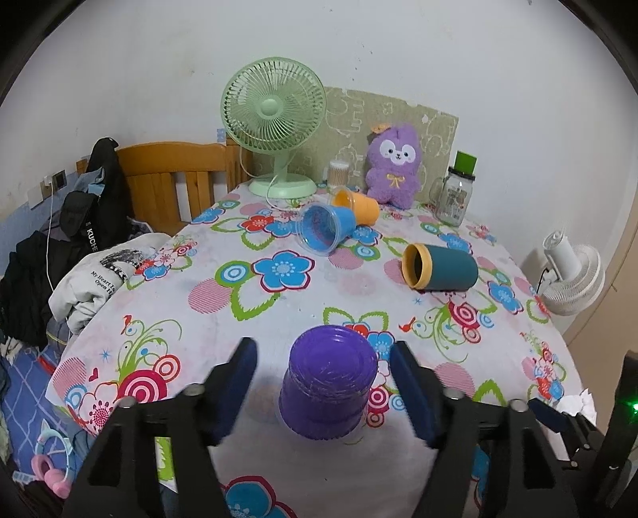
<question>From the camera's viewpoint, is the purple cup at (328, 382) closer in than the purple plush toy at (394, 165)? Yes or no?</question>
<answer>yes</answer>
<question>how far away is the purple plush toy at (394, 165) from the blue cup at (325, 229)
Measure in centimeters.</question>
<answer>approximately 29 centimeters</answer>
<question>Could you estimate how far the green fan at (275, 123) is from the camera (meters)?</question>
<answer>approximately 0.41 meters</answer>
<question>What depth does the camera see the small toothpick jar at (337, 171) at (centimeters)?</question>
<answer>approximately 61 centimeters</answer>
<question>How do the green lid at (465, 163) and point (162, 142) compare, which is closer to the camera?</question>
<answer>the green lid at (465, 163)</answer>
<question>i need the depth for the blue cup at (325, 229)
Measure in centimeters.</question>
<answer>approximately 39 centimeters</answer>
